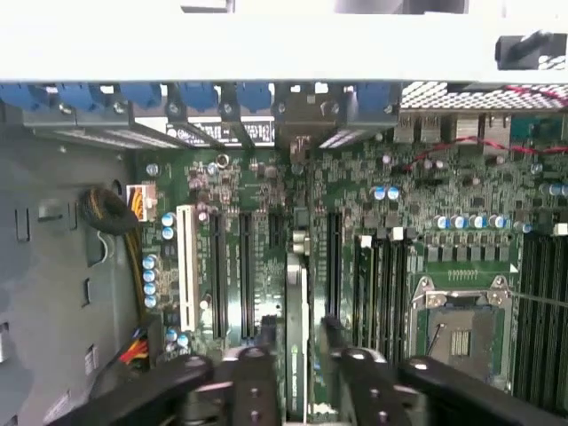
[request] quick q: the point at (528, 72) under 200 mm from the cam? Return JSON.
[reply] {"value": true}
[request] Range to the point at (175, 238), in millimetres? Return JSON.
[reply] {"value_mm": 243}
[request] Would you say the point at (203, 22) or the point at (459, 197) is farther from the camera? Return JSON.
[reply] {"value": "point at (459, 197)"}
[request] camera to the point at (477, 371) distance pls
Answer in millimetres. Return JSON.
[reply] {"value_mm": 259}
[request] Taking depth into account, what's the distance between the point at (477, 371) and the point at (261, 179), in millimetres? Return JSON.
[reply] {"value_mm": 214}
[request] What's the camera depth reading for the point at (261, 179), in millimetres? Return JSON.
[reply] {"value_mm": 244}
[request] I need to know: is the point at (449, 396) over 200 mm from the camera? Return JSON.
[reply] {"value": false}
